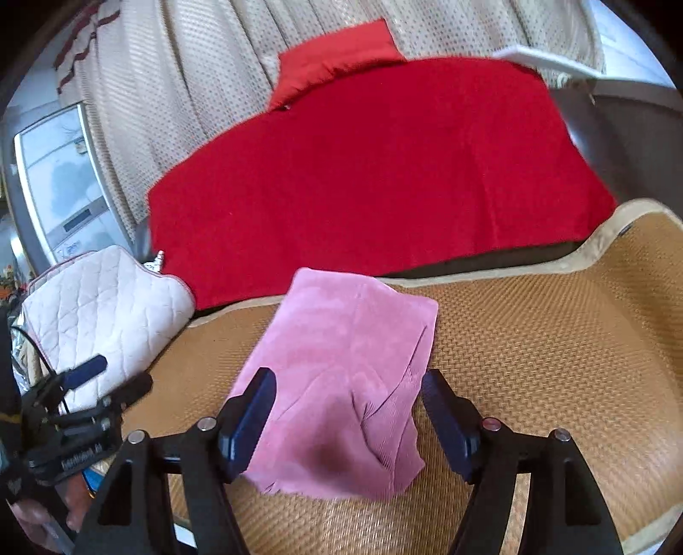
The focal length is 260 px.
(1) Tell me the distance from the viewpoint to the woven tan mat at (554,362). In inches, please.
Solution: 9.4 in
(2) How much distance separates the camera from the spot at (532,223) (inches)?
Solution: 19.3 in
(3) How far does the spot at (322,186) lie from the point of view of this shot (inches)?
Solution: 24.2 in
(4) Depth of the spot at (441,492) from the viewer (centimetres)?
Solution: 17.3 cm
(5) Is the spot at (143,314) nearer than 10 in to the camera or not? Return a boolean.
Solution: False
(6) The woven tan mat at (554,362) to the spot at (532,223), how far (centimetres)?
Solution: 40.3 cm
